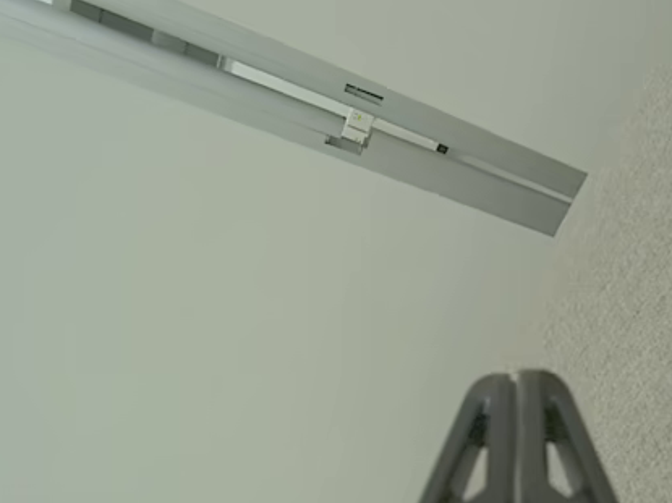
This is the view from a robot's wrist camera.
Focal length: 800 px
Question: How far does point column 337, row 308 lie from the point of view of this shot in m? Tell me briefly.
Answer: About 0.879 metres from the camera.

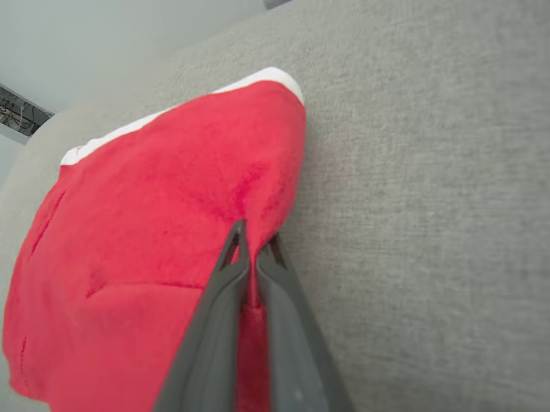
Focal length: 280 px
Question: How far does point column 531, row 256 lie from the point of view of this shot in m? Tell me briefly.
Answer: About 0.090 metres from the camera.

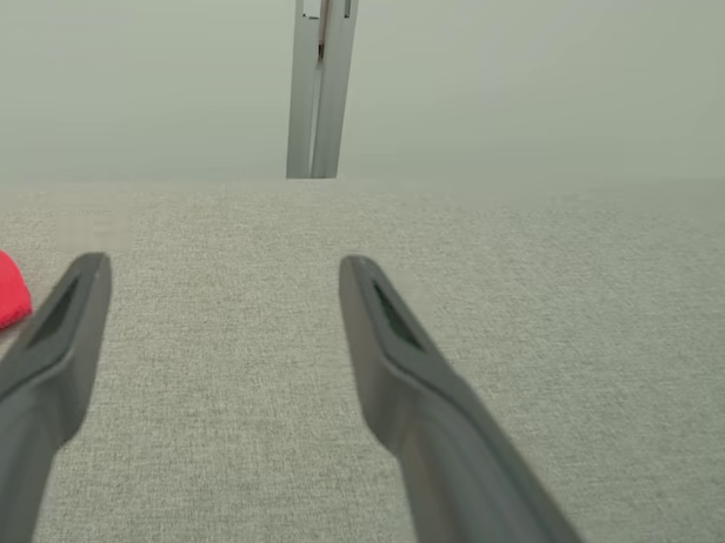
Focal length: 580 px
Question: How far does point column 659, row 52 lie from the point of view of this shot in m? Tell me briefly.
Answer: About 0.891 metres from the camera.

